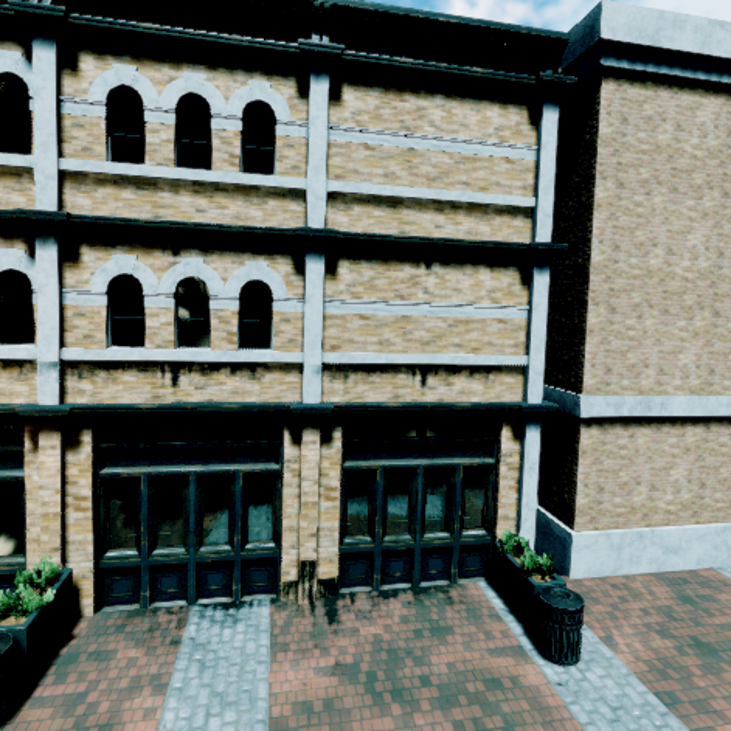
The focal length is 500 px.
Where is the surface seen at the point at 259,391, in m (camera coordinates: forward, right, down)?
(8.23, -1.73, 0.42)

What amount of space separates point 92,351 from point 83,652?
170 inches

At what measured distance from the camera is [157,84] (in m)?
7.43

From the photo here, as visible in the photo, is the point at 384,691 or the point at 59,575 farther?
the point at 59,575

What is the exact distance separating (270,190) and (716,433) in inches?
385

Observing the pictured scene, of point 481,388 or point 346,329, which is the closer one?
point 346,329

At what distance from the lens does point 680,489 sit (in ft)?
32.6

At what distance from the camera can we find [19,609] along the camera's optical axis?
22.0 feet

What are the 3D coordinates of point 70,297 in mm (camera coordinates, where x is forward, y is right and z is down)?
(7559, -4447, -1046)

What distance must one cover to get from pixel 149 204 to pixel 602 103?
26.4 ft

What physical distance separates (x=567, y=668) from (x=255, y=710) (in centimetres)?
429

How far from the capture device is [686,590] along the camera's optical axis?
9265 millimetres

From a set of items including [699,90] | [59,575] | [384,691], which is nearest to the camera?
[384,691]

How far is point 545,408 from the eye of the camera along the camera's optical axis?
879cm

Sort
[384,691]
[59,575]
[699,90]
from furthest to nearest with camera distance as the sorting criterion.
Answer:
[699,90] → [59,575] → [384,691]

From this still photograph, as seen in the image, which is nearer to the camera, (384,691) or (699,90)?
(384,691)

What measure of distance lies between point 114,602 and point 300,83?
8962mm

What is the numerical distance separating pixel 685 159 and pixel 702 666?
8566mm

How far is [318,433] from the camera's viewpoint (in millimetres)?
8313

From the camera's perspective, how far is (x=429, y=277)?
8501 millimetres

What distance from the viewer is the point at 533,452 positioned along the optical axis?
9041 mm

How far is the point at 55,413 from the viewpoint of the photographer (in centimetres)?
742

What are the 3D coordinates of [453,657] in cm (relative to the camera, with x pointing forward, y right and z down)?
(736, 129, 422)
